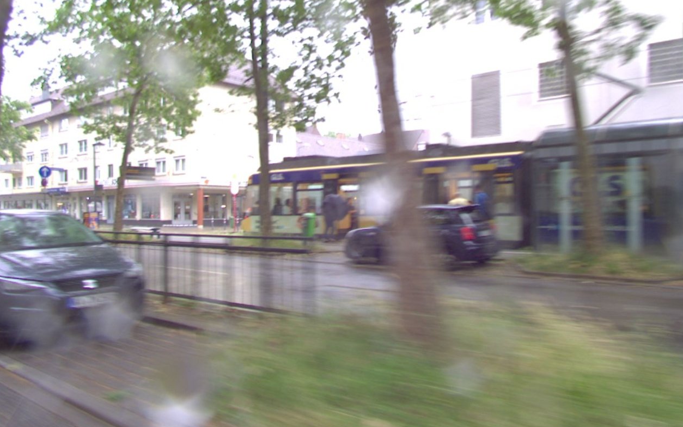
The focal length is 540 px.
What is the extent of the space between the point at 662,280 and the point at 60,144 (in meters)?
61.1

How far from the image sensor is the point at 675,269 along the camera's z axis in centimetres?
977

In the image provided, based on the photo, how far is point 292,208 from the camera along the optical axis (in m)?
20.8

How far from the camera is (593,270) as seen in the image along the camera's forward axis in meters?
10.1

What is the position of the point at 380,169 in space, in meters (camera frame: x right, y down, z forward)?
(1.28, -1.43, 17.92)

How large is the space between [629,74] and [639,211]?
9350mm

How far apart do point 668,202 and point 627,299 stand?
7.85 ft

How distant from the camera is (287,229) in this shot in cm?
2065

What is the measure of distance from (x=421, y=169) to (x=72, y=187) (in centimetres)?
4955

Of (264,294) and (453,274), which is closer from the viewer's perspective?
(453,274)

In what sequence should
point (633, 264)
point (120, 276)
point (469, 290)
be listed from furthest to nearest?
point (633, 264)
point (469, 290)
point (120, 276)

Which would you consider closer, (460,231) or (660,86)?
(460,231)

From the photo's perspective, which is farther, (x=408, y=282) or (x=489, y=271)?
(x=489, y=271)

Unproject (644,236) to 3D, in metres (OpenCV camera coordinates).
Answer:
(7.16, 0.52, 12.90)

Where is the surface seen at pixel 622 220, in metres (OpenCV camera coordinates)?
(6.82, 0.16, 13.22)

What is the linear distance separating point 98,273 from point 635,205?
12160 millimetres

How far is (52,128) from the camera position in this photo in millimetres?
59325

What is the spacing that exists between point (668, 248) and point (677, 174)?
1421 millimetres

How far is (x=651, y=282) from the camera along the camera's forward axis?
934cm

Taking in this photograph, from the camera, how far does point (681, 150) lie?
10617 mm

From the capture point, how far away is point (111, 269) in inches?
242

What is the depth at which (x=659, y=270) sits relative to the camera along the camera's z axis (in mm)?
9733

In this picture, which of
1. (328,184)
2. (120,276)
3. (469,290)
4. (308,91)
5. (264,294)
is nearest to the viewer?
(120,276)
